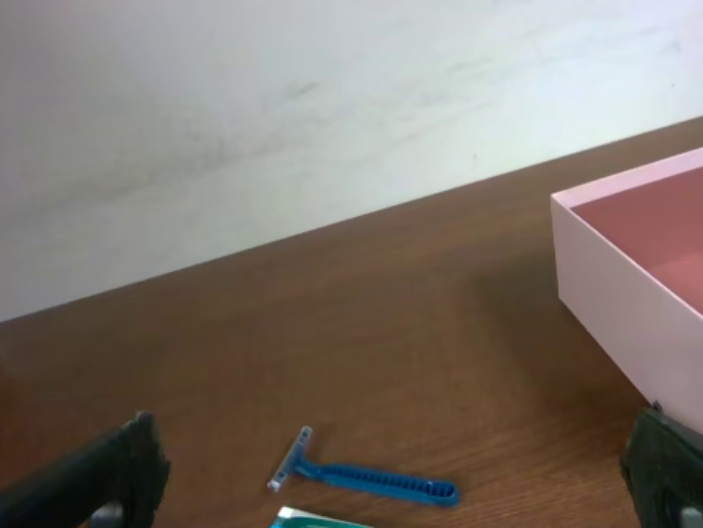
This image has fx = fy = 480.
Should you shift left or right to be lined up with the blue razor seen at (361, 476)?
left
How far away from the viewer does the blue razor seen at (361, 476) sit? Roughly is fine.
29 centimeters
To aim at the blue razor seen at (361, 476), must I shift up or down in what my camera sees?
down
